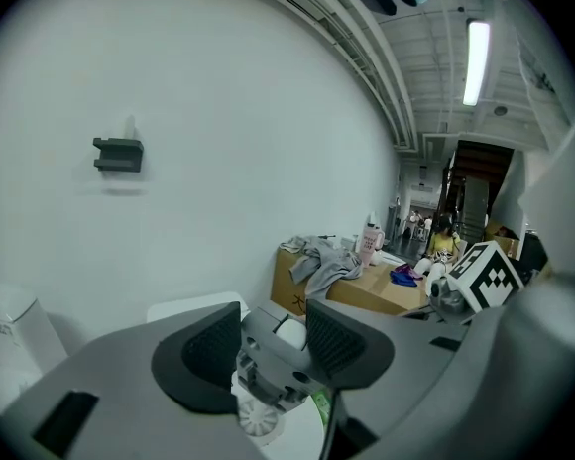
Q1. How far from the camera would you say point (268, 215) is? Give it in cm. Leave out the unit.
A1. 81.1

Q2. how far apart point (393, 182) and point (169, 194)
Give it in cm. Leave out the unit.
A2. 358.9

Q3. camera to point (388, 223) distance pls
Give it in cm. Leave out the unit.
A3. 282.1

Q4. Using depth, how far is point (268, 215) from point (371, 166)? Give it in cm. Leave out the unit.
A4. 164.6

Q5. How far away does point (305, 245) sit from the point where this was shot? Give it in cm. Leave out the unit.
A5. 84.7

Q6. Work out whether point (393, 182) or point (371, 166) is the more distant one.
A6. point (393, 182)

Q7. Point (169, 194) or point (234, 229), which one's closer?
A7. point (169, 194)

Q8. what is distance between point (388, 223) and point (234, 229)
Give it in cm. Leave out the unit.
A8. 316.9

